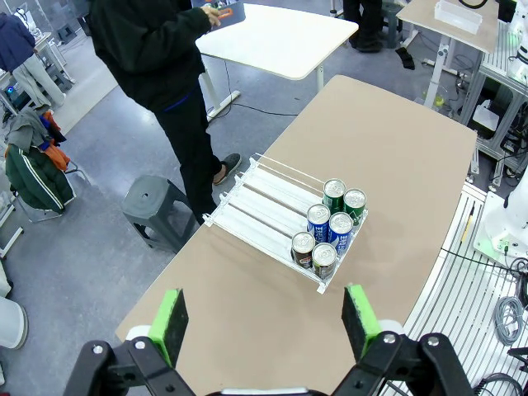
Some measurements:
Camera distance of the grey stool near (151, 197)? The depth is 1.501 meters.
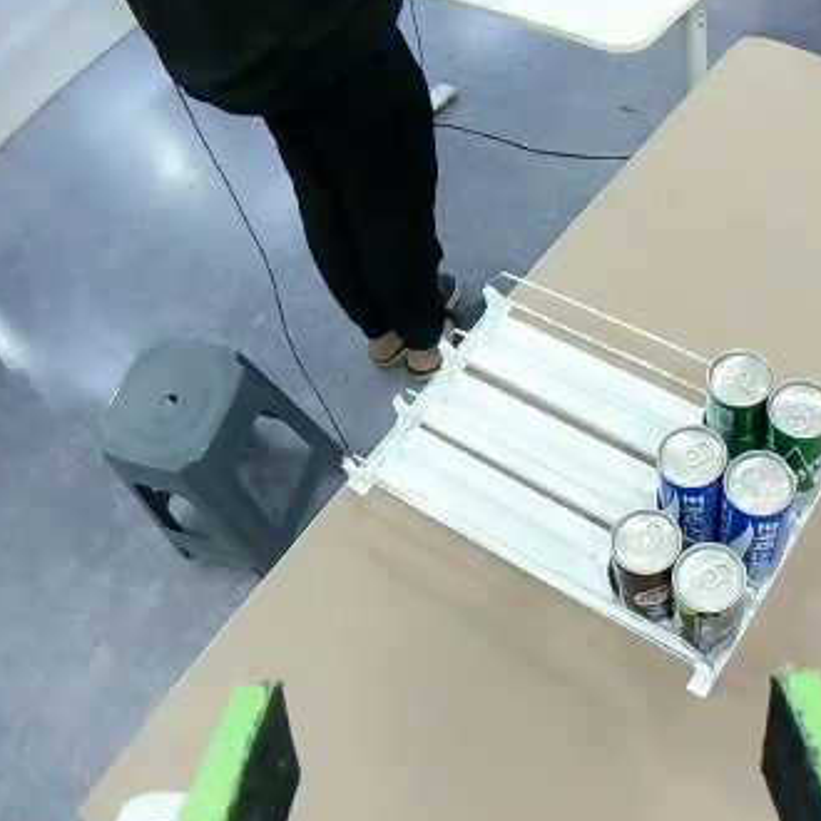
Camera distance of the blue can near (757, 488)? The depth is 0.617 meters.
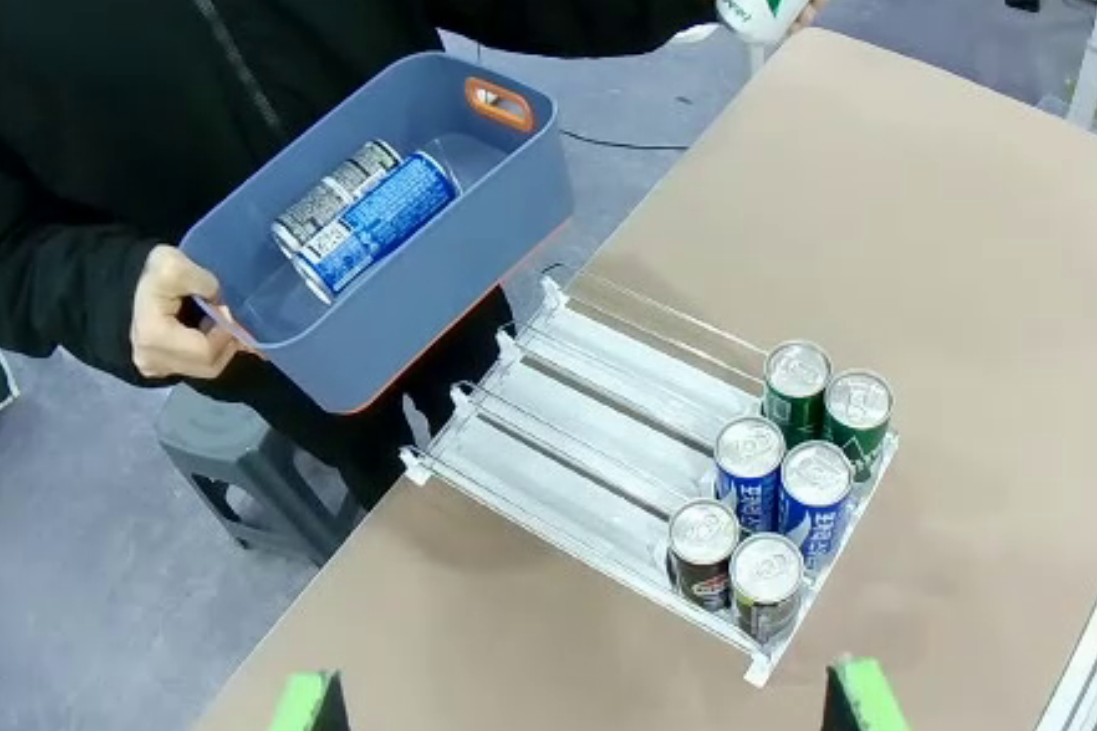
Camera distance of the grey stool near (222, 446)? The depth is 1.467 meters.
